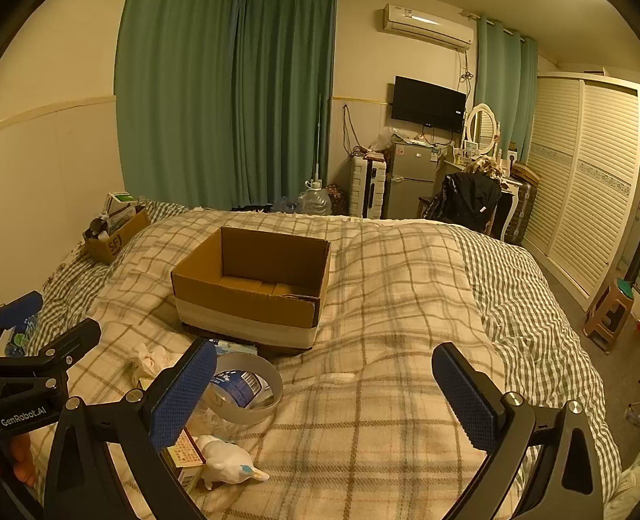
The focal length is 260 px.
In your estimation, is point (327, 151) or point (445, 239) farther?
point (327, 151)

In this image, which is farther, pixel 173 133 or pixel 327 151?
pixel 327 151

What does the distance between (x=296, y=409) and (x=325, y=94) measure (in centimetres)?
243.9

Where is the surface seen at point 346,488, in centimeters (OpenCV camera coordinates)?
(1.8, 16.9, 13.5)

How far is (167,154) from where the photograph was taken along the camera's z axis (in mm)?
1204

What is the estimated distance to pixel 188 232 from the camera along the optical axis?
555 mm

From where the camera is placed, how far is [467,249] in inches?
20.20

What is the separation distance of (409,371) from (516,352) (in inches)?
9.54

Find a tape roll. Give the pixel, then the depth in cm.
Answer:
[246, 388], 25.7 cm

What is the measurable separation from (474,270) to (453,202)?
41.85 inches

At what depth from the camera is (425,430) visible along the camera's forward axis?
0.170 metres

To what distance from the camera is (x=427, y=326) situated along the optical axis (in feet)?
1.050

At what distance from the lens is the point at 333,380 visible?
259 mm

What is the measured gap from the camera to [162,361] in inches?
9.15

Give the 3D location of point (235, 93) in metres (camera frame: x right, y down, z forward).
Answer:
(-0.787, -1.551, 1.949)

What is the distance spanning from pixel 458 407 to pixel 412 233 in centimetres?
51.6

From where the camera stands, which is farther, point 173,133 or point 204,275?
point 173,133

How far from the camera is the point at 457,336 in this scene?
312mm
